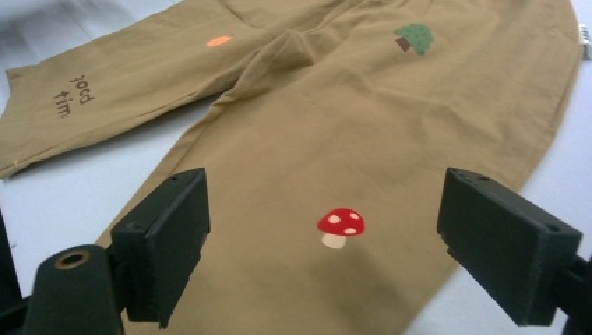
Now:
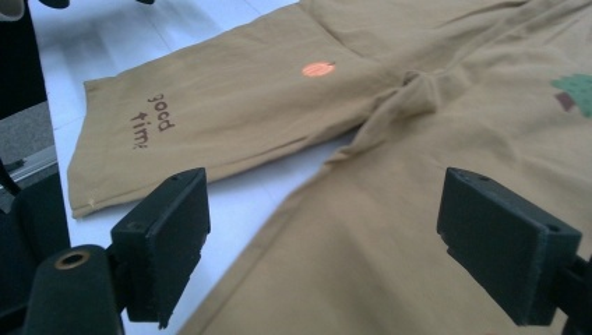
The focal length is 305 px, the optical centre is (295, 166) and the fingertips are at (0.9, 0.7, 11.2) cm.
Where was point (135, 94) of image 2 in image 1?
[57, 77]
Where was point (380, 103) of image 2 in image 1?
[255, 55]
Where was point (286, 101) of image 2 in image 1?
[190, 66]
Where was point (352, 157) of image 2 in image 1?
[238, 100]
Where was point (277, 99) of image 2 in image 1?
[182, 66]
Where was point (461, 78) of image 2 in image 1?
[331, 35]
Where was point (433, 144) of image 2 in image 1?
[305, 85]
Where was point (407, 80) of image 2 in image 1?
[277, 36]
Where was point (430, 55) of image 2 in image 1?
[309, 20]
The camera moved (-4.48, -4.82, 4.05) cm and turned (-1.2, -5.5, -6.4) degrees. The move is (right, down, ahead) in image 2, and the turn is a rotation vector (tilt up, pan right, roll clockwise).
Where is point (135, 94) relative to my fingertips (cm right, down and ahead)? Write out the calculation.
In image 1: (57, 77)
Lens distortion: small
Without the rotation = (57, 77) rotated by (1.2, 5.5, 6.4) degrees = (110, 53)
Disparity in y = 53 - 94 = -41 px
Pixels from centre = 53 - 166 = -113 px
Depth = (focal length · move down - pixels from centre · move ahead) / disparity = (305 · (-4.82) - (-113) · 4.05) / (-41) = (-1470.1 - (-457.65)) / (-41) = -1012.45 / (-41) = 24.7 cm
Right of the camera = (x - centre x) · depth / focal length = (135 - 295) · 24.7 / 305 = -13.0 cm
Down from the camera = (y - centre y) · depth / focal length = (94 - 166) · 24.7 / 305 = -5.8 cm
From the fingertips = (right, down, depth) - fingertips = (-13.0, -5.8, 24.7) - (0.9, 0.7, 11.2) = (-13.9, -6.5, 13.5) cm
Would closing now pinch that exact spot? no
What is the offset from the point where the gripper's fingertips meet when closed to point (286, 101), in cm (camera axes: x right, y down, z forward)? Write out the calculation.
In image 1: (190, 66)
Lens distortion: small
Without the rotation = (190, 66) rotated by (1.2, 5.5, 6.4) degrees = (233, 52)
Disparity in x = 233 - 286 = -53 px
Pixels from centre = 233 - 295 = -62 px
Depth = (focal length · move right - pixels from centre · move ahead) / disparity = (305 · (-4.48) - (-62) · 4.05) / (-53) = (-1366.4 - (-251.1)) / (-53) = -1115.3 / (-53) = 21.0 cm
Right of the camera = (x - centre x) · depth / focal length = (286 - 295) · 21.0 / 305 = -0.6 cm
Down from the camera = (y - centre y) · depth / focal length = (101 - 166) · 21.0 / 305 = -4.5 cm
From the fingertips = (right, down, depth) - fingertips = (-0.6, -4.5, 21.0) - (0.9, 0.7, 11.2) = (-1.5, -5.2, 9.8) cm
Would closing now pinch that exact spot? no
